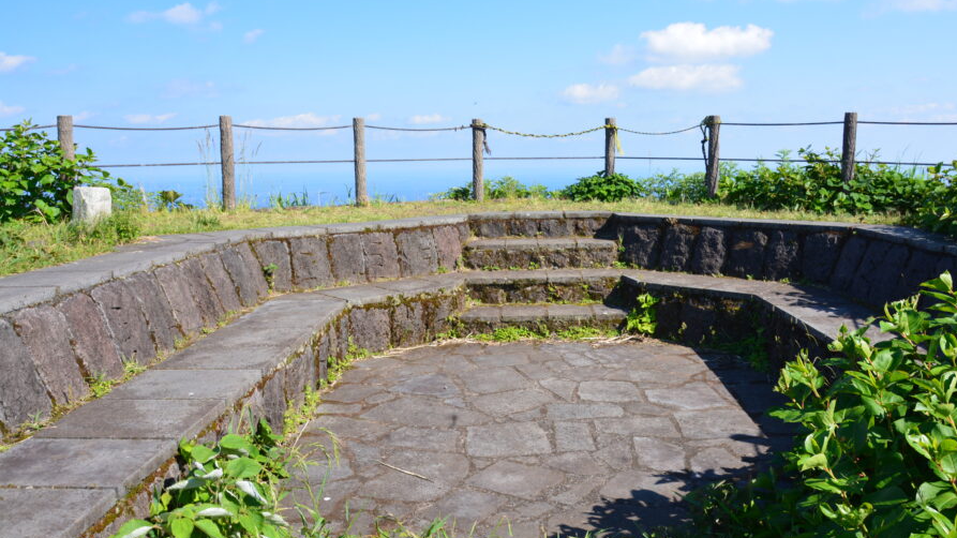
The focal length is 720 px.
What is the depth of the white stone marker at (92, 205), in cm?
538.7
